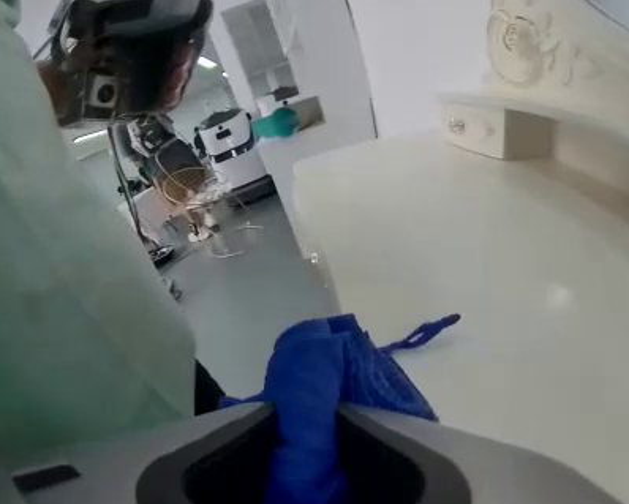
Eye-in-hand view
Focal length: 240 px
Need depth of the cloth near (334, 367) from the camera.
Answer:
Approximately 0.10 m.
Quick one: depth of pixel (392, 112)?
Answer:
Approximately 0.94 m.
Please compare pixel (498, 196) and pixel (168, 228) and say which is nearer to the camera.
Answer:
Pixel (498, 196).
